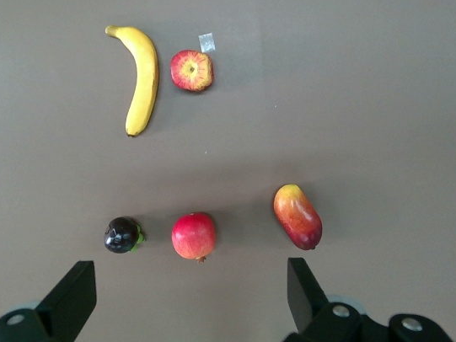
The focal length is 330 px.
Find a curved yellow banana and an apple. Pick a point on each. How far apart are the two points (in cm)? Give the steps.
Curved yellow banana: pixel (136, 40), depth: about 53.5 cm
Apple: pixel (191, 70), depth: about 51.3 cm
Gap in the image plane: about 10.7 cm
Depth gap = 53.5 - 51.3 = 2.2 cm
Straight-line distance = sqrt(gap in the image plane^2 + depth gap^2) = sqrt(10.7^2 + 2.2^2) = 10.9 cm
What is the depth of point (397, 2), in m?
0.530
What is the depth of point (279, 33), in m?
0.547
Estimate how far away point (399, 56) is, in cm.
54.4
